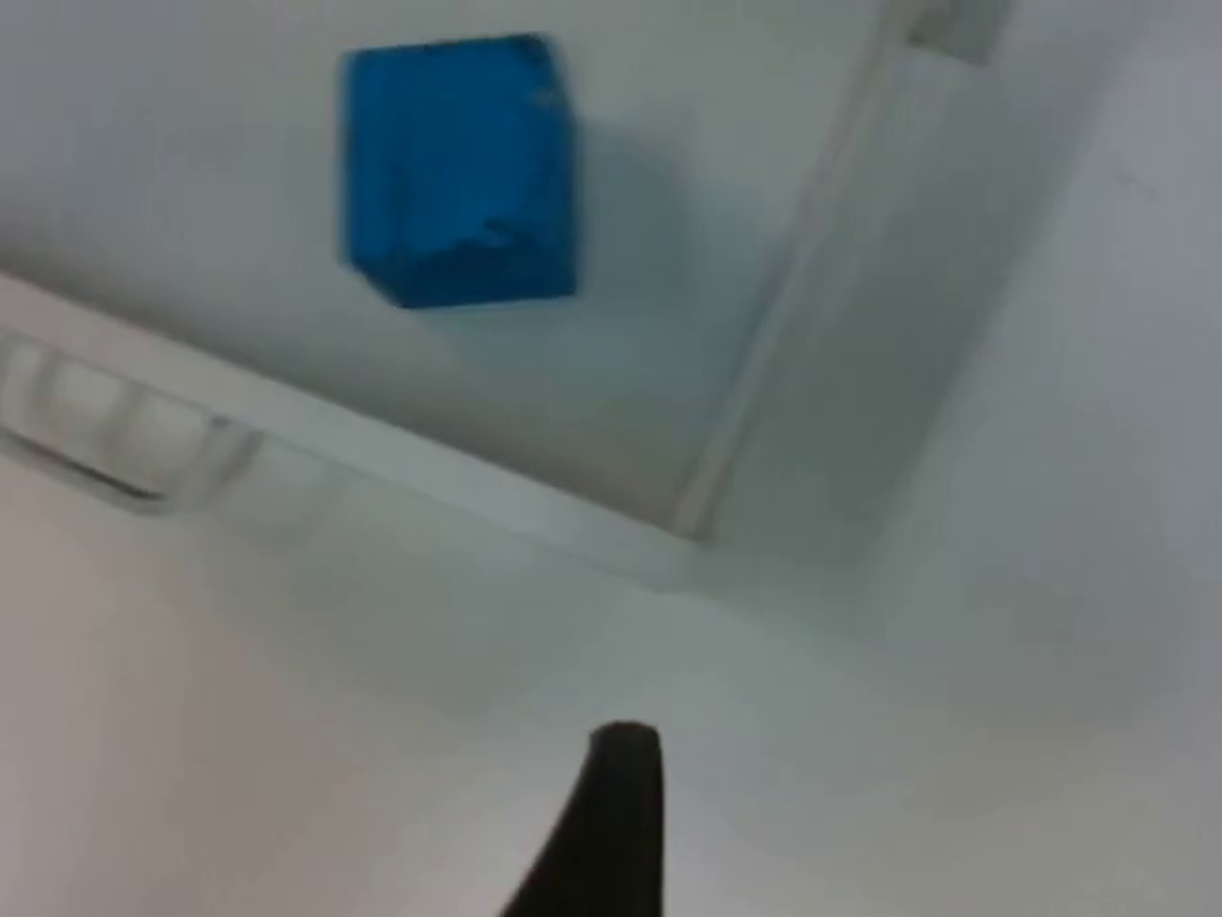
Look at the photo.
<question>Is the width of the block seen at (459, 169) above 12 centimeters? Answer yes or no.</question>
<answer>No</answer>
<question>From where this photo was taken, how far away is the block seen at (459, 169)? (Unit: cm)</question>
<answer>Close to 27.0 centimeters.</answer>
